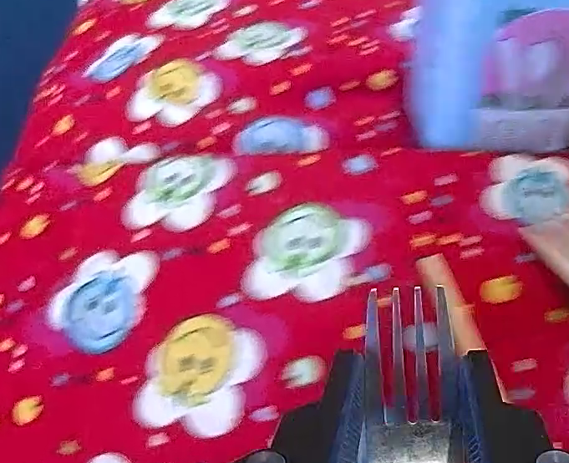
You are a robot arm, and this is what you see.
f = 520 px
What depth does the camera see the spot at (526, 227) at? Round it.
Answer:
0.17 m
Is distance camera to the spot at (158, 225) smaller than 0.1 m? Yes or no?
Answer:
no
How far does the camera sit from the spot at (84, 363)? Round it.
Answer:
0.16 m
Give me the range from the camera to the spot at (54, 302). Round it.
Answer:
0.17 m
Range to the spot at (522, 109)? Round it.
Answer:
0.17 m
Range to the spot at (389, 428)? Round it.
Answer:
0.12 m
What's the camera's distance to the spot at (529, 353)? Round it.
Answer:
0.14 m
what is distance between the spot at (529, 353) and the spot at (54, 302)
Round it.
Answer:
0.16 m
